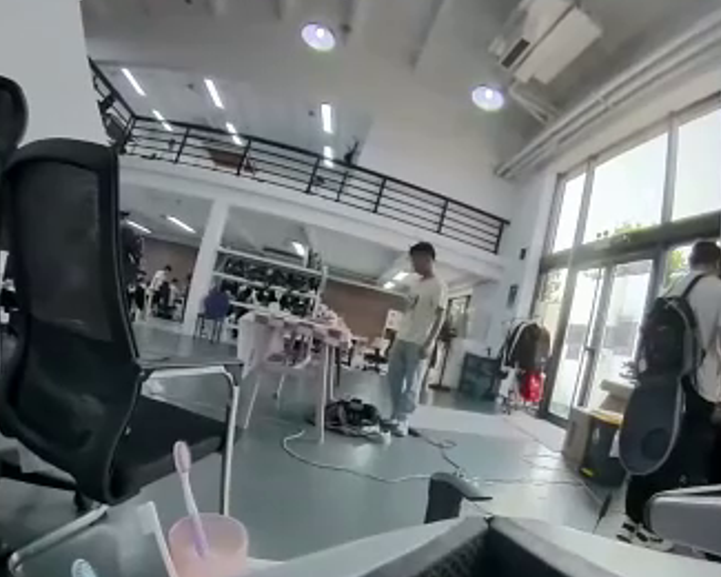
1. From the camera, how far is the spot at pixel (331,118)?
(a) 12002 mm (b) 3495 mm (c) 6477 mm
c
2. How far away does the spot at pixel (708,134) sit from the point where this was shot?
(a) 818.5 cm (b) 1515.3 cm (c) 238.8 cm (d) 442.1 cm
c
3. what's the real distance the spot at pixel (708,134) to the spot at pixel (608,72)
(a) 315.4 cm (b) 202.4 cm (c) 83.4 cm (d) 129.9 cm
b
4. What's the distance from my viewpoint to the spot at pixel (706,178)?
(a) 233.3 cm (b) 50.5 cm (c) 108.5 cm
a
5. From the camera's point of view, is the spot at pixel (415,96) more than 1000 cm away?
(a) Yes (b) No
b
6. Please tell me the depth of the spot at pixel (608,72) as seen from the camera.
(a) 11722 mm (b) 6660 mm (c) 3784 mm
c
